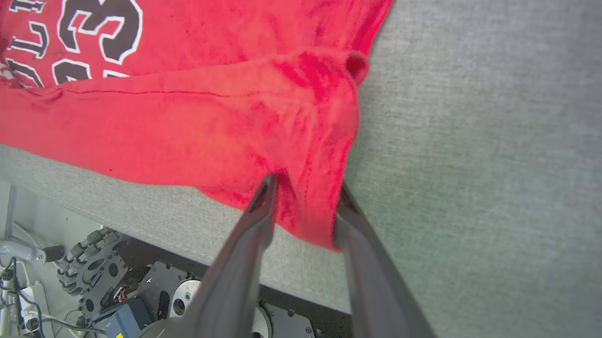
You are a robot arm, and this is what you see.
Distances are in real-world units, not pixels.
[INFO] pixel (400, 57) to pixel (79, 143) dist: 0.210 metres
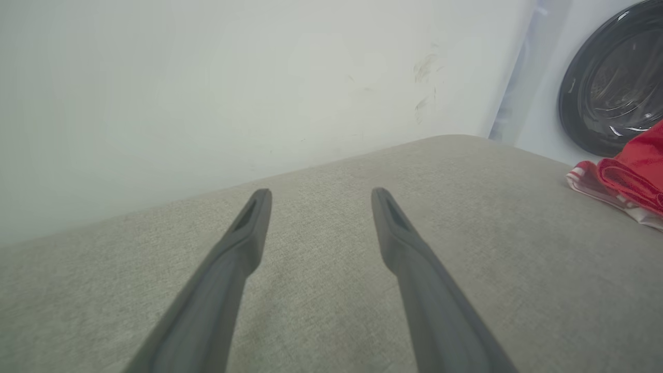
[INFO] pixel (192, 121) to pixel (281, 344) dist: 0.360 metres
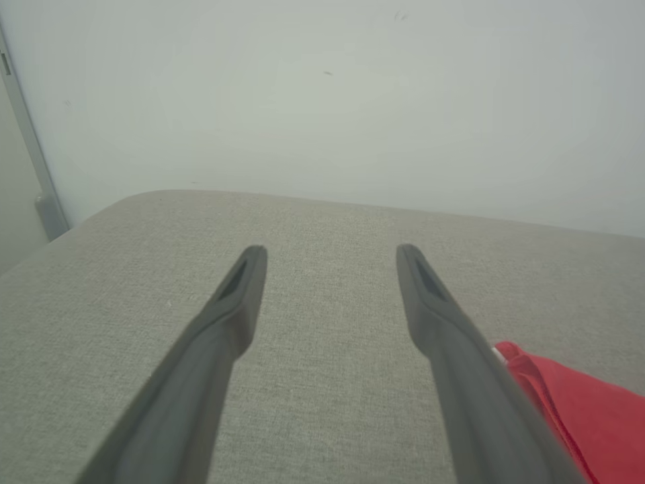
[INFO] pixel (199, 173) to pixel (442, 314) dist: 0.706 metres
